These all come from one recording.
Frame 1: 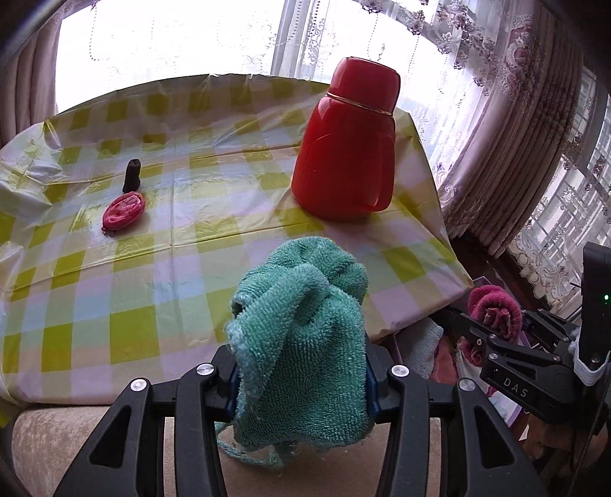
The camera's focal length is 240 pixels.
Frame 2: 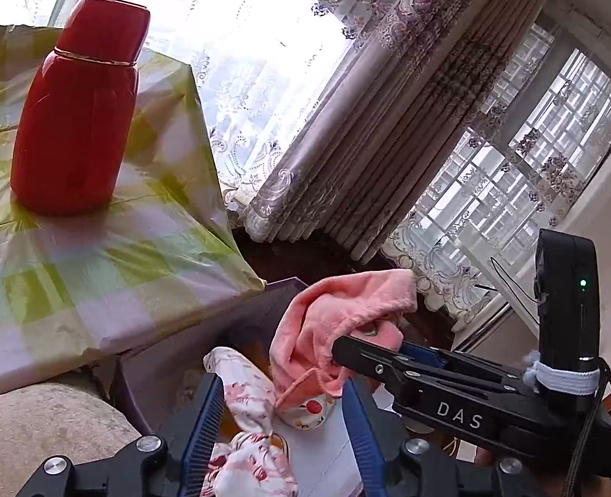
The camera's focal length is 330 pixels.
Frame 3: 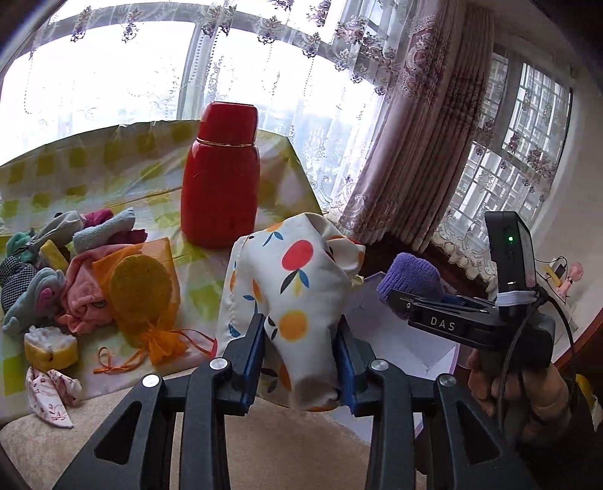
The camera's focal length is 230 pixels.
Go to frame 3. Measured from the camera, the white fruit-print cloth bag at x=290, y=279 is ten centimetres away.
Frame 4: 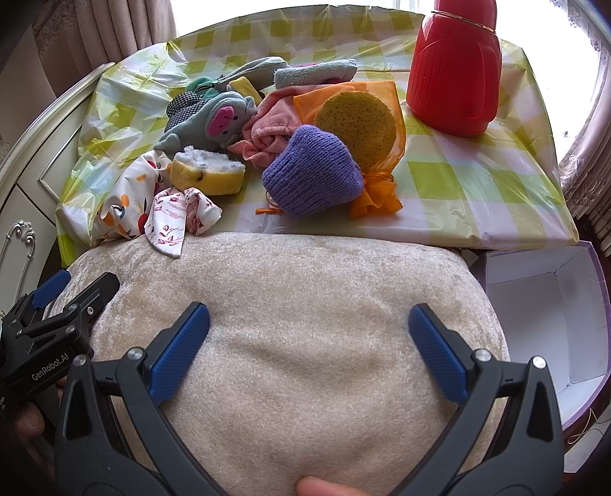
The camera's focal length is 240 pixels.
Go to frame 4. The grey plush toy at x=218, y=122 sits twenty-two centimetres from the camera.
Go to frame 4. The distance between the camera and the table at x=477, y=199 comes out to twenty centimetres.
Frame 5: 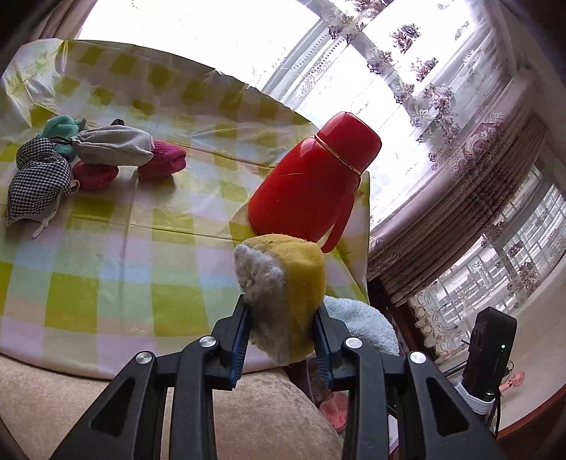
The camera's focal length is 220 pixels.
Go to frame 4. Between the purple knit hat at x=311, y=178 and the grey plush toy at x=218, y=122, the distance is fourteen centimetres.
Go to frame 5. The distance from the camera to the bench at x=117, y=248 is nineteen centimetres.
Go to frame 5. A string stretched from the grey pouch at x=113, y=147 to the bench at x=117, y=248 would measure twelve centimetres.
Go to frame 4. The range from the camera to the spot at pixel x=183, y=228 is fifteen centimetres.
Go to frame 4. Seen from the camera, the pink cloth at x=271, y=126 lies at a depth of twenty-two centimetres.
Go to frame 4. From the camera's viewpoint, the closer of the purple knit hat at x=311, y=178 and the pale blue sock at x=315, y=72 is the purple knit hat.
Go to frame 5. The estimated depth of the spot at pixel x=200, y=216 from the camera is twenty-nine centimetres.
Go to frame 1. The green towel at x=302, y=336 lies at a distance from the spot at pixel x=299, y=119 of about fifty-seven centimetres.
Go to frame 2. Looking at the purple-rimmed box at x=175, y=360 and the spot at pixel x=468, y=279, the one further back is the spot at pixel x=468, y=279.
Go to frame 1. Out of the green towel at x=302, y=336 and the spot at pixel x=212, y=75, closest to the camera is the green towel at x=302, y=336.
